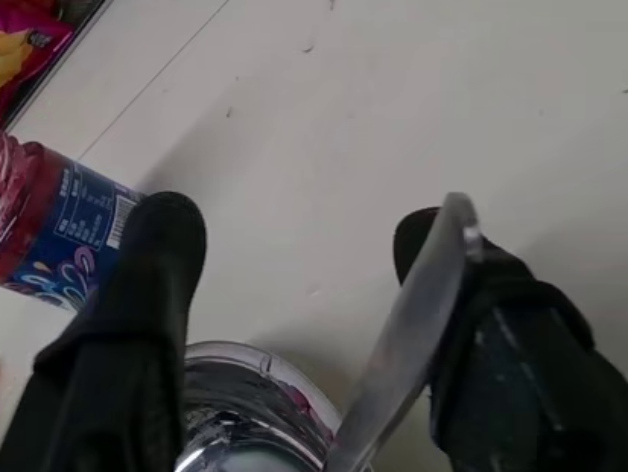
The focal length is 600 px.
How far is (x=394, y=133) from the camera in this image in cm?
18.6

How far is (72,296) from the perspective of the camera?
0.240 m

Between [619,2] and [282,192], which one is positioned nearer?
[619,2]

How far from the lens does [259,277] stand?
202 millimetres

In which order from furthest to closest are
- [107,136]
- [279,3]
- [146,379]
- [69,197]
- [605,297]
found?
[107,136]
[279,3]
[69,197]
[605,297]
[146,379]

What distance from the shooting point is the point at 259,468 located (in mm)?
159

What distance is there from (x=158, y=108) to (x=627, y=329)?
0.254 metres

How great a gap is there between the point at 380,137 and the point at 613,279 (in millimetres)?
81

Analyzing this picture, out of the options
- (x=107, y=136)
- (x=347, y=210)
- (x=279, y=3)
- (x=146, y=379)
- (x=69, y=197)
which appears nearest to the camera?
(x=146, y=379)

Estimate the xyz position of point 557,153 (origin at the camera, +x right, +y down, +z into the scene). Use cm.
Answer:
(5.6, -2.0, 14.7)

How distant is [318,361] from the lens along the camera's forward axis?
0.170m

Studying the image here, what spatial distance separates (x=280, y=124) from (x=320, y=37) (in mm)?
39

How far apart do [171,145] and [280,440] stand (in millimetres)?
175

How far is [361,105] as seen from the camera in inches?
7.95

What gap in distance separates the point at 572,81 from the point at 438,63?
44 millimetres

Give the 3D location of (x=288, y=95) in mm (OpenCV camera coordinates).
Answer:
(-10, -55, 234)

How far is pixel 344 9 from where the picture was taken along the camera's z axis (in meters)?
0.231

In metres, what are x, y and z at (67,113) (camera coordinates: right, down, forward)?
(-0.183, -0.091, 0.424)

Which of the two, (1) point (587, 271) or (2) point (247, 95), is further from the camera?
(2) point (247, 95)

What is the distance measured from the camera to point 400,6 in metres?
0.208

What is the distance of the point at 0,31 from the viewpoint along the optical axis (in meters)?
0.460

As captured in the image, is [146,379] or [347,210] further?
[347,210]

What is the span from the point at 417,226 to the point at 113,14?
16.45 inches
